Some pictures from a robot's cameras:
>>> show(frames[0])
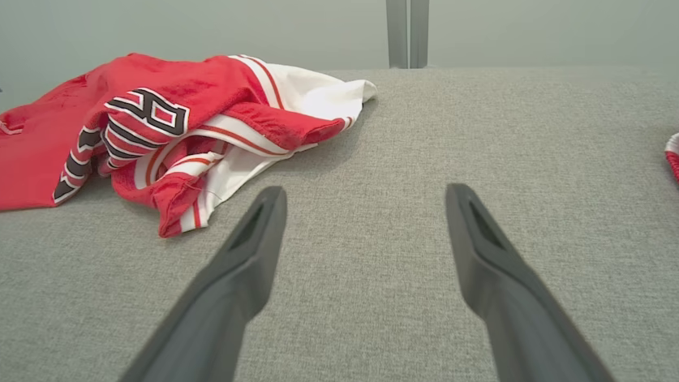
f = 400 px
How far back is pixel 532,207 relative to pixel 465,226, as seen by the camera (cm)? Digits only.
17.0
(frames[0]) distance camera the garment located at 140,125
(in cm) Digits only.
27.4
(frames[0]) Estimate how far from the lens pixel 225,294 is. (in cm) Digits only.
7.6
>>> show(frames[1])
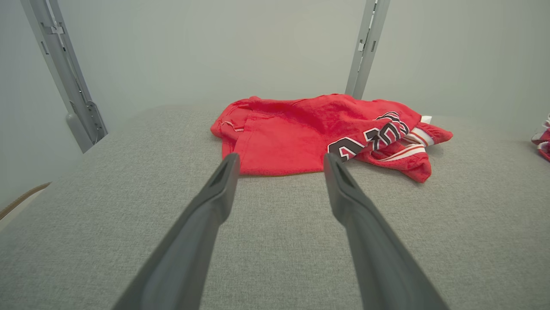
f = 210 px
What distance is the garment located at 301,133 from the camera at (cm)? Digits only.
35.3
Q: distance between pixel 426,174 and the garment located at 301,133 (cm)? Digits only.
18.6
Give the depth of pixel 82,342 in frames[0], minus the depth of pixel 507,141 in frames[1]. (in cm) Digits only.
-20.2
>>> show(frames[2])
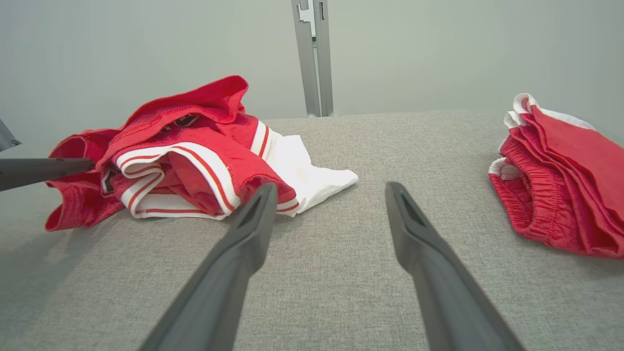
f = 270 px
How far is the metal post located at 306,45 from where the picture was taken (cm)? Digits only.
64.6
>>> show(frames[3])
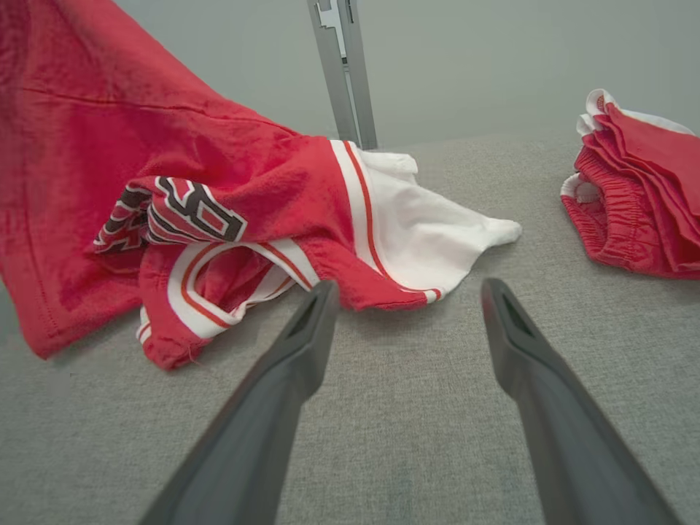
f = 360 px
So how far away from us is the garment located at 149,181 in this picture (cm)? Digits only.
20.3
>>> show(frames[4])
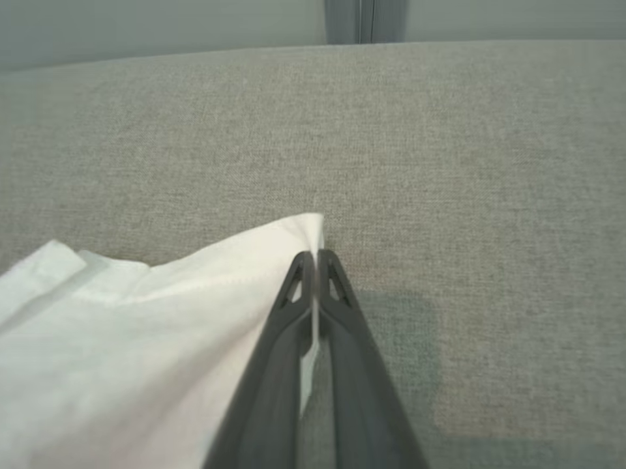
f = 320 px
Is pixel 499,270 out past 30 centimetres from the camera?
Nope.
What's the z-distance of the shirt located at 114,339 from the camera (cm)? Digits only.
12.5
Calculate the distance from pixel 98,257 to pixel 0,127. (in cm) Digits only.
13.4
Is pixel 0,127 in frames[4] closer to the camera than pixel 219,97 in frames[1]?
Yep.
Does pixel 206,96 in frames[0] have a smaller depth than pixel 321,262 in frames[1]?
Nope.
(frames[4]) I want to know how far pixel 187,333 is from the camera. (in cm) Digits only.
12.2
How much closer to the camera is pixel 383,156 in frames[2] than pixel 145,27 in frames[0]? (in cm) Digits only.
47.4
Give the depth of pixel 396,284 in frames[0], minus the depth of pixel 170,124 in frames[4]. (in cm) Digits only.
5.9
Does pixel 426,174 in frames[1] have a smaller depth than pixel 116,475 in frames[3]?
Nope.
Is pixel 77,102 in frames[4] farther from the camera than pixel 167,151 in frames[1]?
Nope.
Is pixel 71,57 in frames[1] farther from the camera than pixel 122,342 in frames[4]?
Yep.
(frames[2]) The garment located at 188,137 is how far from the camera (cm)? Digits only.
24.0
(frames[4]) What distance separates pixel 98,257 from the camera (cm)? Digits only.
14.2
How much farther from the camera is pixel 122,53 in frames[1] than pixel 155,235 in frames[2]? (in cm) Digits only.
44.0
